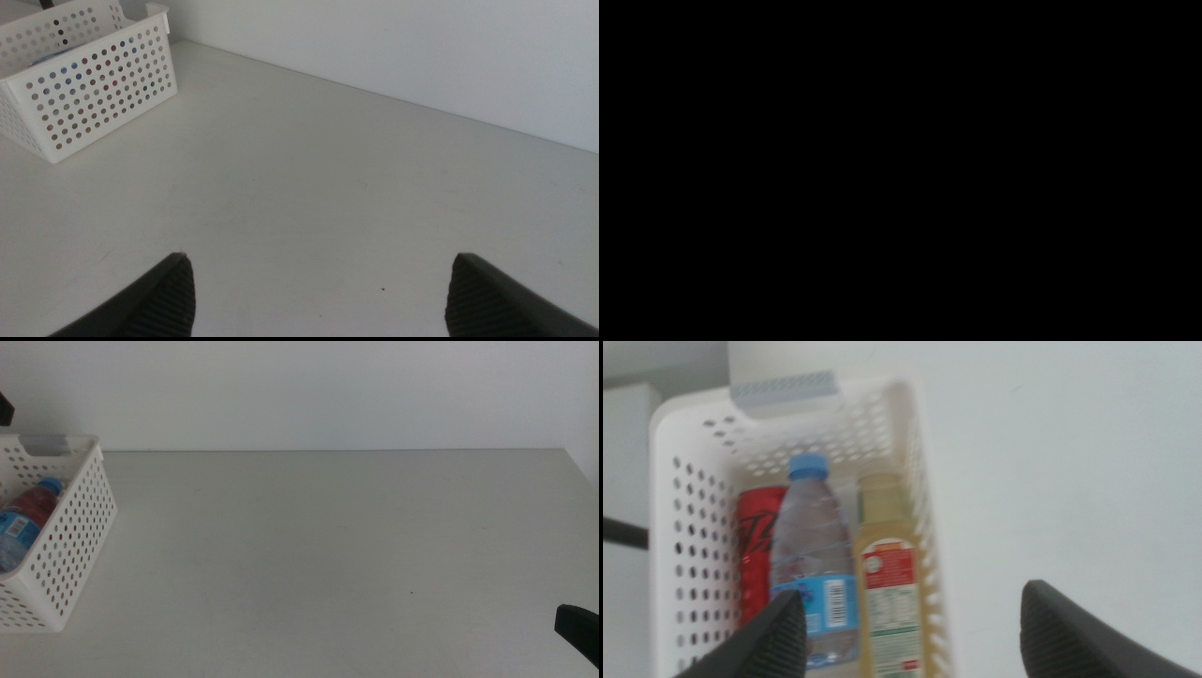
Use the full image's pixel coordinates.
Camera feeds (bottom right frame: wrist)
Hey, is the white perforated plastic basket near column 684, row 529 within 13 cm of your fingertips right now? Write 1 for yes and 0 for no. 0
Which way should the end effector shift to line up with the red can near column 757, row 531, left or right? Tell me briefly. Left, that's it.
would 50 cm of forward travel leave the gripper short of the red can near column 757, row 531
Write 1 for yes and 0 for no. 0
